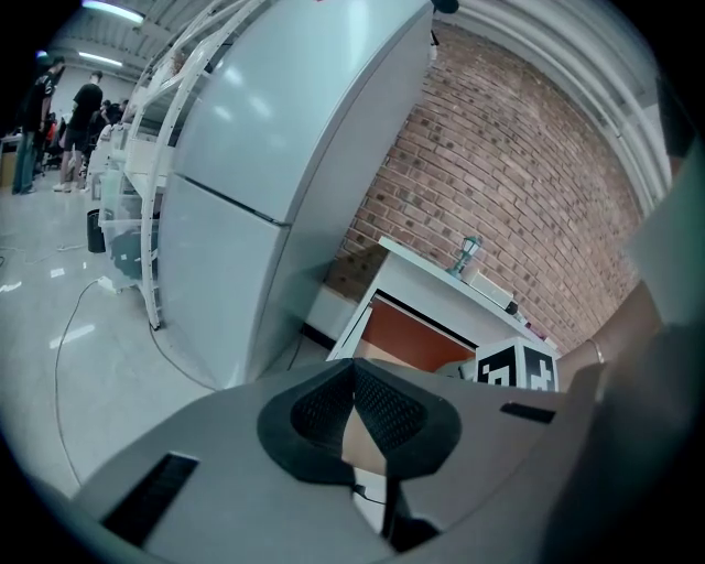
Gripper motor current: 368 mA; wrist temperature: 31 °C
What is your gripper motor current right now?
My gripper motor current is 368 mA.

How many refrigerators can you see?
Just one

In this photo, does the point at (364, 317) lie less than 10cm from the point the shot was taken from?
no

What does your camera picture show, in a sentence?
It shows a wide-angle view past a gripper of a pale refrigerator, a white cabinet with an open drawer and a brick wall, with people in the background on the left.

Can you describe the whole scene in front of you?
My gripper is pointed toward an open drawer in a white cabinet that stands against a brick wall, with a tall pale refrigerator to its left. A small lantern-like ornament sits on top of the cabinet, and a cube with black and white marker patterns is near the drawer. Off to the far left, people are standing in a brightly lit room with a shiny floor and white metal shelving.

